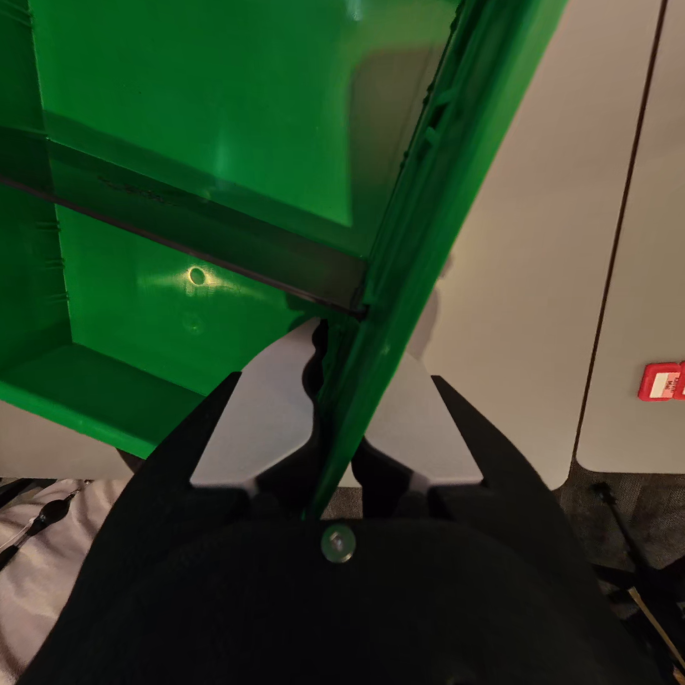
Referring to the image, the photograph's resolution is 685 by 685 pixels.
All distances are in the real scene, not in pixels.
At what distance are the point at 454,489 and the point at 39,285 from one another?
0.782 ft

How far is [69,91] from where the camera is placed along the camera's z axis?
138 millimetres

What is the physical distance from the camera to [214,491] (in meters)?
0.062

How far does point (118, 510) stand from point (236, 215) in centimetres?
12.8

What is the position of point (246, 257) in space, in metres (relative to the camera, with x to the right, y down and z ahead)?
(-0.036, -0.032, 0.107)

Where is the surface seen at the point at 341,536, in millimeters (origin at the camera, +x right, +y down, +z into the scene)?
(0, 35, 52)

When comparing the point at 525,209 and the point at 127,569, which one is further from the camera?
the point at 525,209

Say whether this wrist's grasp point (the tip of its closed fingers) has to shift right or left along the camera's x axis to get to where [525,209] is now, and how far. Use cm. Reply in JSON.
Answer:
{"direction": "right", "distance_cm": 11.9}

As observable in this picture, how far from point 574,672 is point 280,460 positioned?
5.6cm

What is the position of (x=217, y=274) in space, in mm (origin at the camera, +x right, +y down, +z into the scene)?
(-72, -39, 166)

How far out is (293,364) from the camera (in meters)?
0.100

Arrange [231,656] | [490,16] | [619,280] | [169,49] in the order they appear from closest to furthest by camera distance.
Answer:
[231,656] → [490,16] → [169,49] → [619,280]

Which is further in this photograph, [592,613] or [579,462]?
[579,462]

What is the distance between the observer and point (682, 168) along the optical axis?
0.178m

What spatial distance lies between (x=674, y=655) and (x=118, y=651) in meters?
1.344

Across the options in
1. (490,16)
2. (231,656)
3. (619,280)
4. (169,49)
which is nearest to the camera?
(231,656)

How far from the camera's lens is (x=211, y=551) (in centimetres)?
4.9

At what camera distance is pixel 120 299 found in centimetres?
18.4

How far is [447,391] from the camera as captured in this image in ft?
0.292

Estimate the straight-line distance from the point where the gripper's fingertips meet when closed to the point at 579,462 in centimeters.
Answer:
31.1

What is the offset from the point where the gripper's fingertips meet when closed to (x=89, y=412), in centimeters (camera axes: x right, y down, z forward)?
(-14.9, 4.9, 2.6)

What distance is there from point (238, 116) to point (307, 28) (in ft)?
0.141

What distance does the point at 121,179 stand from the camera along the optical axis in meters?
0.134

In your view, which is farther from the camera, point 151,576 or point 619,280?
point 619,280

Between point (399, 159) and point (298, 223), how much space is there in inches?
2.17

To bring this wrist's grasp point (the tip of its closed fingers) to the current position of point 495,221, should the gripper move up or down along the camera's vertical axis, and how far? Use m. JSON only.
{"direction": "up", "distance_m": 0.074}

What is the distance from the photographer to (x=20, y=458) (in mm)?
414
